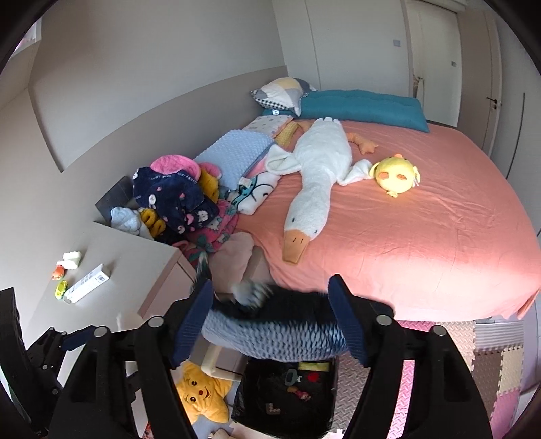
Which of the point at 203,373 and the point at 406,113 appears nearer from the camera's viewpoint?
the point at 203,373

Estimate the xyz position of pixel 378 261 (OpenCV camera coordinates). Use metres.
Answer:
(0.353, 0.115, 0.611)

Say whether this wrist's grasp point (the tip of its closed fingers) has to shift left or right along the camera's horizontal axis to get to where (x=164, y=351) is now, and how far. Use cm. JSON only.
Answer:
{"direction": "left", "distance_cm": 4.3}

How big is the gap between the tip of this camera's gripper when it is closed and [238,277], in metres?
0.545

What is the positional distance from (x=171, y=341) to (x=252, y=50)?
2012 mm

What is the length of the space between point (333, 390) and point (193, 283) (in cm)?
57.2

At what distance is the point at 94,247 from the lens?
0.425 meters

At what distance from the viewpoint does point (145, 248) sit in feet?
1.236

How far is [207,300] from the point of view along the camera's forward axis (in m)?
0.106

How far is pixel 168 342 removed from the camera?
67mm

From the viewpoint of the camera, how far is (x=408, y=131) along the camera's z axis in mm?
1191

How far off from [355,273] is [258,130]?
1036mm

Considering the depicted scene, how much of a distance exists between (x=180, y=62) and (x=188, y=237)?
905mm

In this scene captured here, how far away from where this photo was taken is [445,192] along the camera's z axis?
703 mm

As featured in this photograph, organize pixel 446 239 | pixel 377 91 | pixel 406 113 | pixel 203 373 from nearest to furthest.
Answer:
pixel 446 239
pixel 203 373
pixel 406 113
pixel 377 91

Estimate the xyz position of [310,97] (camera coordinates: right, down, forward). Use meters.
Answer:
(0.332, -1.071, 1.462)

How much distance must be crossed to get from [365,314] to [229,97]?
145.2 cm

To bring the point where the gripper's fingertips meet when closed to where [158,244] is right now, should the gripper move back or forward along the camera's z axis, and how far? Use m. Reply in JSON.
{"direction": "forward", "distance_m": 0.248}

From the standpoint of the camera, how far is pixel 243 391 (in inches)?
22.28

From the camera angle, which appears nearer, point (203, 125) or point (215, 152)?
point (215, 152)

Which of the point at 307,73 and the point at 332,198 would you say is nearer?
the point at 332,198

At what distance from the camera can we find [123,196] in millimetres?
646

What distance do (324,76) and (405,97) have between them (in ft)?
3.865

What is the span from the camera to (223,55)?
101.8 cm

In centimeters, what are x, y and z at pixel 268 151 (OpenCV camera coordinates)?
(-0.7, -35.2, 93.1)

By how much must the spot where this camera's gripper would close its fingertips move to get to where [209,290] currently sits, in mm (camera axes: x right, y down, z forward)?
(-36, 0, -18)

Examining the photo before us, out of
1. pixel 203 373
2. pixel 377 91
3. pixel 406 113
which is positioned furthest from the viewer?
pixel 377 91
